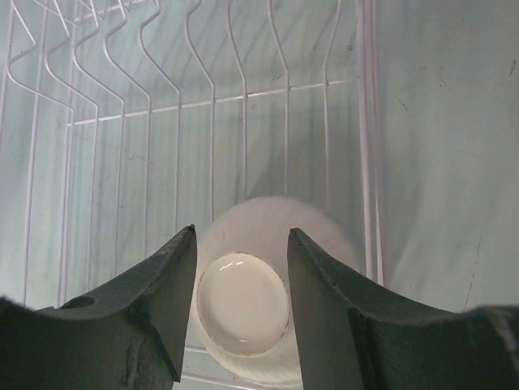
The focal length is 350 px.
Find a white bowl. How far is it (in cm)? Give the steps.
Pixel: (240, 302)
Endpoints: (223, 364), (305, 204)
Apparent size = √((305 - 223)² + (364 - 204)²) = 180 px
Real size ≈ 9.8 cm
Distance = focal length · real size / apparent size = 350 · 9.8 / 180 = 19.1 cm
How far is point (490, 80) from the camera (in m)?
0.224
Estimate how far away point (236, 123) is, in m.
0.294
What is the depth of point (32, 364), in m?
0.039
